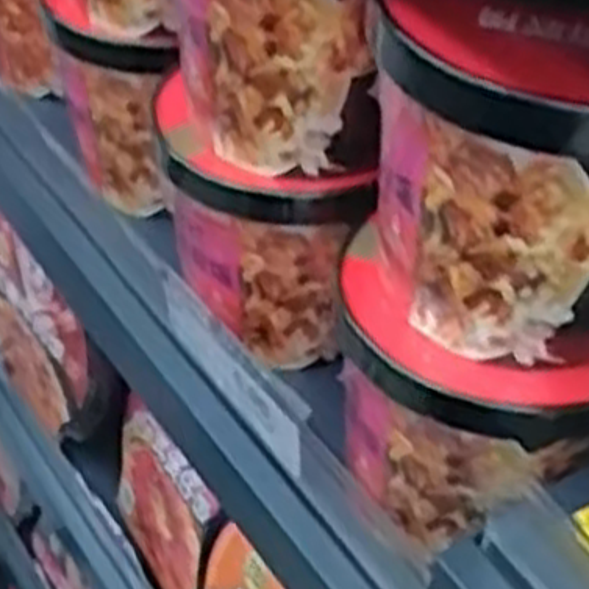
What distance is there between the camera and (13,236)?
78.2cm

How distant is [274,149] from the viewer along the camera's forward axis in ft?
1.40

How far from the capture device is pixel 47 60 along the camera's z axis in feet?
2.09

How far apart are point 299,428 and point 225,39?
14.1 cm

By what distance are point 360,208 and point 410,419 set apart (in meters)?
0.09

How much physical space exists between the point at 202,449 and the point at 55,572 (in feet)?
1.51

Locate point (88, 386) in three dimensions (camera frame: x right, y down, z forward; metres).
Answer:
(-0.138, 0.061, 0.783)

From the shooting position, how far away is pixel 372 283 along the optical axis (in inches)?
15.54

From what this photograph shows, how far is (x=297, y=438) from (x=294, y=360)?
0.201ft

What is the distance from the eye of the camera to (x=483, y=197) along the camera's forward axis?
0.33 meters

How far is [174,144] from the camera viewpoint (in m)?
0.46

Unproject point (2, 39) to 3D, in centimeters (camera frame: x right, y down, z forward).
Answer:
(-15.7, -13.6, 63.7)

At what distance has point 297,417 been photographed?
437 mm

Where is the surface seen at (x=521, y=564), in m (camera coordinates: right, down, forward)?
(0.066, 0.079, 0.351)

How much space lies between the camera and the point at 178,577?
0.74 meters

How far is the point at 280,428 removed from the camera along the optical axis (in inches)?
17.88

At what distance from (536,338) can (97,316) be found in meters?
0.42

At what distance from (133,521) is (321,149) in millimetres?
423
